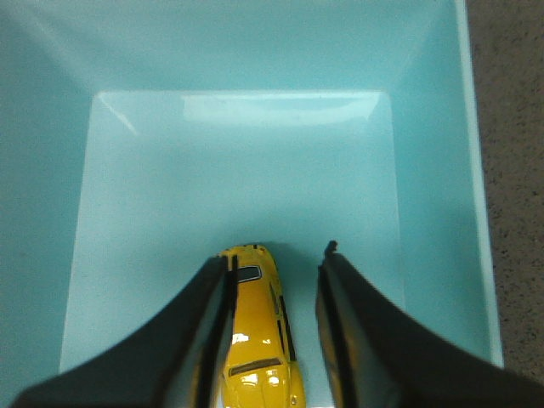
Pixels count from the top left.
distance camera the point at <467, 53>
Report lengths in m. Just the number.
0.202
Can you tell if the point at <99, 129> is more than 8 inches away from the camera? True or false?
True.
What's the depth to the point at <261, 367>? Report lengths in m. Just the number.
0.230
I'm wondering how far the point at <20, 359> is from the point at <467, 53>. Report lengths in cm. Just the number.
27.7
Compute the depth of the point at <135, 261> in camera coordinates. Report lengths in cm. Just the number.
28.2
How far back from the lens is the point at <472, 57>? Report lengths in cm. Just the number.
31.6
